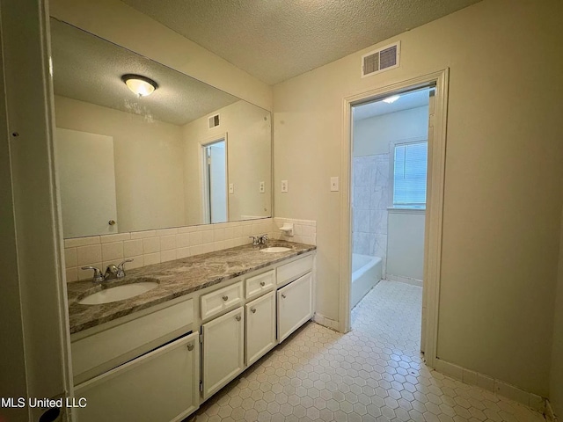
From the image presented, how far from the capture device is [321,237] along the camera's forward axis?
6.94ft

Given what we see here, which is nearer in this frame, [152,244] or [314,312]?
[152,244]

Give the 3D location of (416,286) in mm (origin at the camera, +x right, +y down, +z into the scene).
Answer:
(1859, 1035, 3098)

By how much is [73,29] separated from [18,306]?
5.38 ft

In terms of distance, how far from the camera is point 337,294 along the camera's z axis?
6.74 ft

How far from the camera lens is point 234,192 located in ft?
7.00

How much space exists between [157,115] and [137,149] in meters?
0.29

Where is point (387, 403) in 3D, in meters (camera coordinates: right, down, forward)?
(0.64, 1.16, 1.35)

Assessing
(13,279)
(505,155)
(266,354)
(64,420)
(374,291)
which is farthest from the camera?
(374,291)

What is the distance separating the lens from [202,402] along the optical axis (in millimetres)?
1263

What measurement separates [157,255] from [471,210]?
83.0 inches

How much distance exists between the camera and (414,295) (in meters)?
2.80

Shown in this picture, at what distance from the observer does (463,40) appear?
4.68 ft

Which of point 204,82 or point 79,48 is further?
point 204,82

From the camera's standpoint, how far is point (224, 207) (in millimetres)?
2043

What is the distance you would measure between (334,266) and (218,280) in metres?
1.14

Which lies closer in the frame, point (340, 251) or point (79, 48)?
point (79, 48)

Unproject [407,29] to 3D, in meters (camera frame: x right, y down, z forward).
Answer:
(0.89, -1.28, 1.59)

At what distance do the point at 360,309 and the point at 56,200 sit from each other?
2.69 metres

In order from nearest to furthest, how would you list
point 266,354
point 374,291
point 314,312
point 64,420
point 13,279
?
1. point 13,279
2. point 64,420
3. point 266,354
4. point 314,312
5. point 374,291

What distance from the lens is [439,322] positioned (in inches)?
62.6

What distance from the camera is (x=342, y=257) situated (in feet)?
6.54

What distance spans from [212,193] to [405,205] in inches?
107
